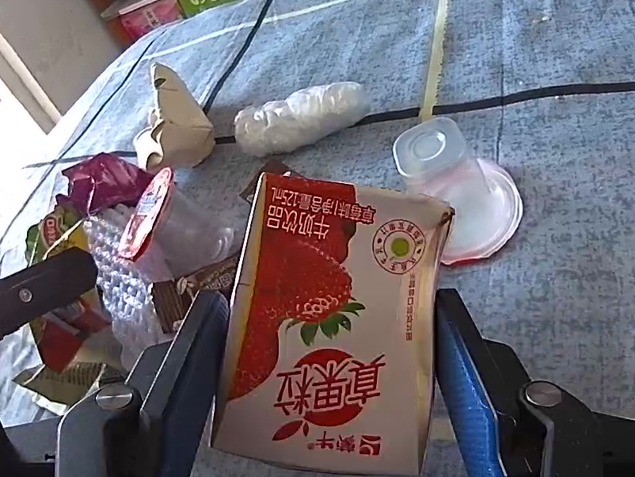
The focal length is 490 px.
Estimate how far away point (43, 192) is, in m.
0.36
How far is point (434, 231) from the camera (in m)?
0.12
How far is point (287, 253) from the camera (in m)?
0.11
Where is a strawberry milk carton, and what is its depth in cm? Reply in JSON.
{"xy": [328, 347], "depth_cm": 10.5}
